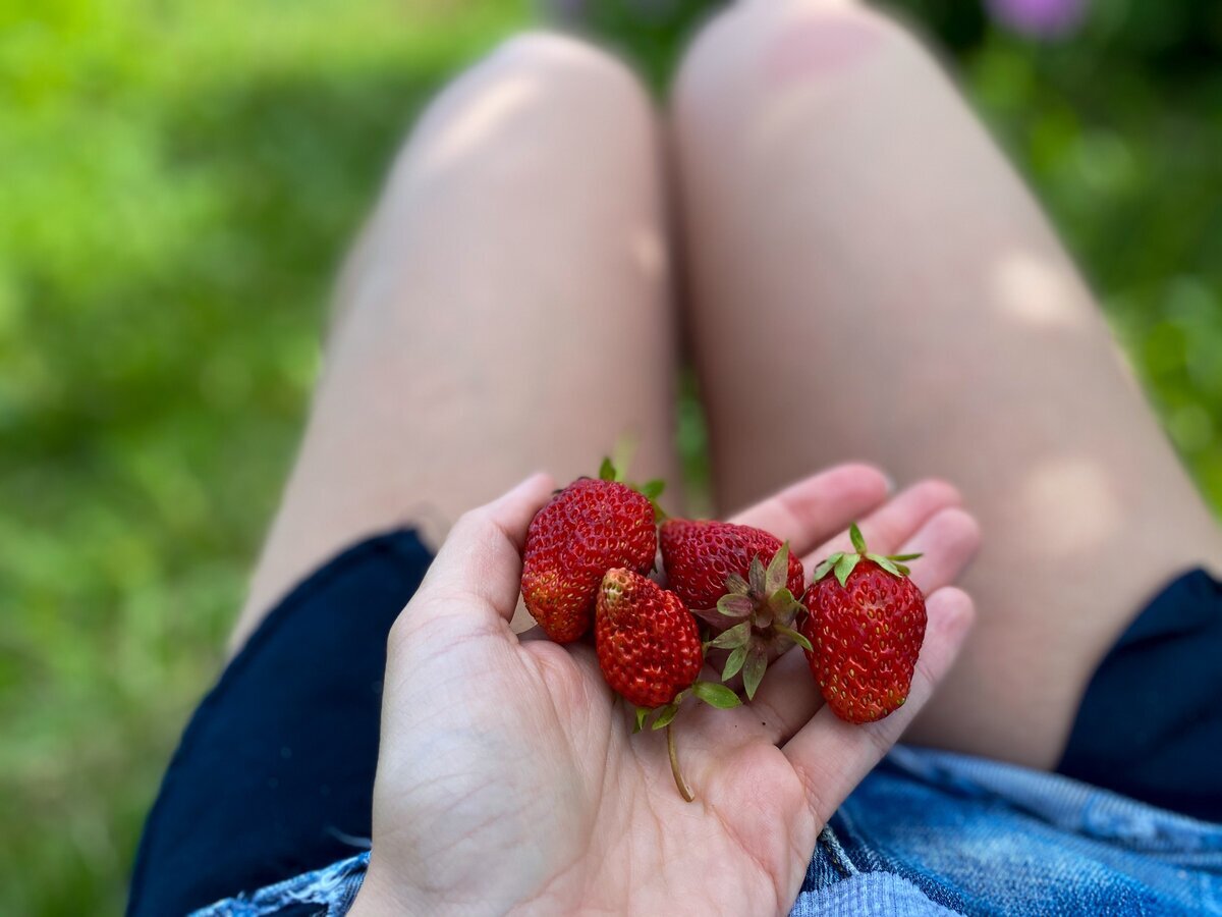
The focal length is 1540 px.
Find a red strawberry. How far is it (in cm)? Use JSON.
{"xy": [653, 654], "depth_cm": 29.9}
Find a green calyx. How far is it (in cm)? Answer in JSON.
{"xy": [757, 618], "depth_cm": 31.2}
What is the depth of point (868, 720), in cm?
30.9
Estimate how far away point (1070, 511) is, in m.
0.36
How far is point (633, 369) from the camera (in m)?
0.39
